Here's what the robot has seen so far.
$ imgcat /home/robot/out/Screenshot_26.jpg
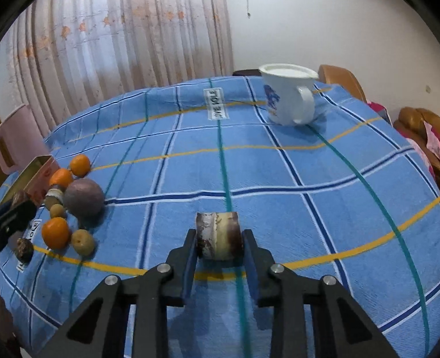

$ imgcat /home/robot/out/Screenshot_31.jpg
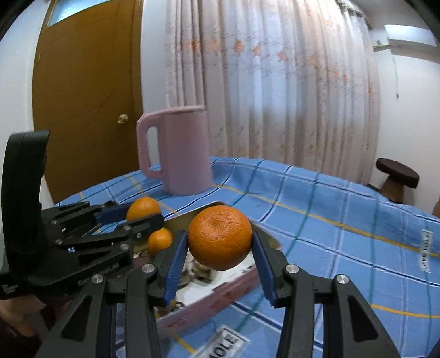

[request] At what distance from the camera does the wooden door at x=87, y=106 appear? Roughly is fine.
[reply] approximately 728 mm
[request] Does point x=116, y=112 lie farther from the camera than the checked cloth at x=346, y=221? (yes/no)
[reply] yes
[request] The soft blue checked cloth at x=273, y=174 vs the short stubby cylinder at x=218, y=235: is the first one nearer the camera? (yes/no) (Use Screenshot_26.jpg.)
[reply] no
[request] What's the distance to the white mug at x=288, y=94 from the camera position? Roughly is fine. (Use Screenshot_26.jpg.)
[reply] approximately 232 mm
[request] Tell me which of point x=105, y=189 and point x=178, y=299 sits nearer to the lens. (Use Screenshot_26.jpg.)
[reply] point x=178, y=299
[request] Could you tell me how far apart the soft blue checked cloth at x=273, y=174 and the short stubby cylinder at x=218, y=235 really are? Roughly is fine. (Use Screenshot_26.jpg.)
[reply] approximately 109 mm
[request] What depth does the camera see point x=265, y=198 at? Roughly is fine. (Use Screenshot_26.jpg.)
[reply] approximately 162 mm
